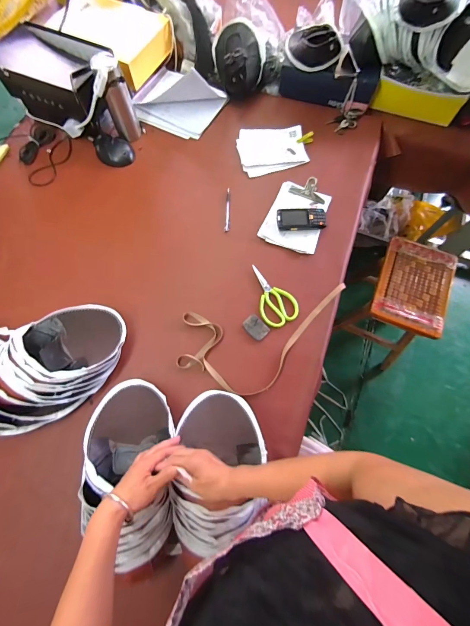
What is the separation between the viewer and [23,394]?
0.635 metres

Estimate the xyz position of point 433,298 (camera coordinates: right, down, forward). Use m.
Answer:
(0.700, -0.051, 1.026)

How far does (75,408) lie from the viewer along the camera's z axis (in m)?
0.728

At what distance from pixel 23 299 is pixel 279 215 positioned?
764 millimetres

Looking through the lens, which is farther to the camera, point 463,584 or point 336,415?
point 336,415

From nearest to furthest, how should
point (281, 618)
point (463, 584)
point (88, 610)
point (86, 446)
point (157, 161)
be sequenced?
point (463, 584), point (281, 618), point (88, 610), point (86, 446), point (157, 161)

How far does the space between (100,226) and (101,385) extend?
45.3 cm

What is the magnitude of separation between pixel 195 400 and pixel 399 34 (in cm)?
125.3

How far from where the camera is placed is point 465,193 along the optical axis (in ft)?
3.760

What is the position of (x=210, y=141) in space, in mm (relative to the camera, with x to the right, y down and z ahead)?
(-86, -602, 1020)

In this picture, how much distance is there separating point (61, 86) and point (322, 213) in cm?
92.8

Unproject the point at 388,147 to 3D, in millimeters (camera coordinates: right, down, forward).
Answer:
(548, -594, 1041)

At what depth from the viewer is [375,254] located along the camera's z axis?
1684 mm

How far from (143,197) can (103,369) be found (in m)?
0.542

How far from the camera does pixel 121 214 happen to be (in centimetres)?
87.8

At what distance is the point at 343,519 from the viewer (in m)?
0.247

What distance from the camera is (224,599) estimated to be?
0.833ft

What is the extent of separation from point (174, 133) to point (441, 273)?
1086mm

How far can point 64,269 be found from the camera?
81.0 centimetres

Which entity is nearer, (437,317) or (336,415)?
(437,317)

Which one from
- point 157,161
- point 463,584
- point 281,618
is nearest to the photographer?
point 463,584

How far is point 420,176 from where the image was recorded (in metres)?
1.167
